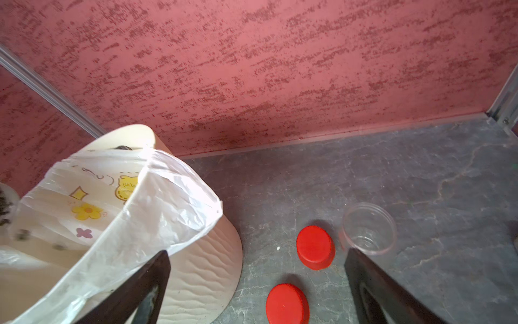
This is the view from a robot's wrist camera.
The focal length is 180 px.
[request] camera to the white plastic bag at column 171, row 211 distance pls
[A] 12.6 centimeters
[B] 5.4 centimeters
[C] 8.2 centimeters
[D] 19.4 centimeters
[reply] D
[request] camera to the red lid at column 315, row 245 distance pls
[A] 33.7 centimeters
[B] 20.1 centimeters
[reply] A
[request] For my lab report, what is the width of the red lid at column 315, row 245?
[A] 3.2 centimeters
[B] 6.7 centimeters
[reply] B
